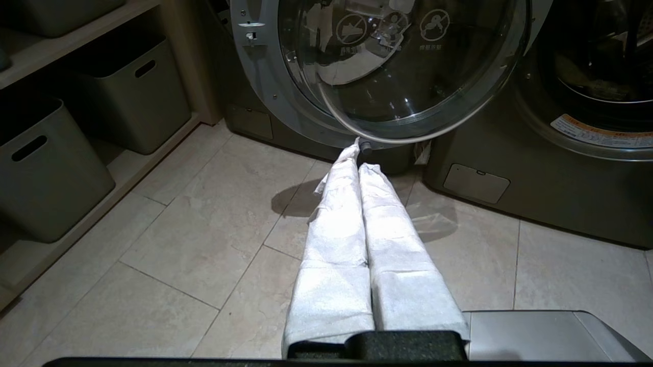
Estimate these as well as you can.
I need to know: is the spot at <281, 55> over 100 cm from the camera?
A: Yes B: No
B: No
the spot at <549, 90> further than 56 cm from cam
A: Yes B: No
A: Yes
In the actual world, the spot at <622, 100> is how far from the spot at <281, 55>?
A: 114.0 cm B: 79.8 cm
B: 79.8 cm
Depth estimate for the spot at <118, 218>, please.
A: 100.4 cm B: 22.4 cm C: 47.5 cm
A: 100.4 cm
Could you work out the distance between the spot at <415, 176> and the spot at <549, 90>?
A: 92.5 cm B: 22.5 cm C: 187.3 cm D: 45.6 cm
D: 45.6 cm
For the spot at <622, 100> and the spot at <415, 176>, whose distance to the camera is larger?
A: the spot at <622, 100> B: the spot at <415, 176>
B: the spot at <415, 176>
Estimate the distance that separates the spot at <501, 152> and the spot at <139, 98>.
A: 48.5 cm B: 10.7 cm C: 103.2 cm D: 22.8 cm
C: 103.2 cm
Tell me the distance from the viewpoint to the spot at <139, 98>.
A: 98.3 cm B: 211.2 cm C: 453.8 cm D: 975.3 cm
A: 98.3 cm
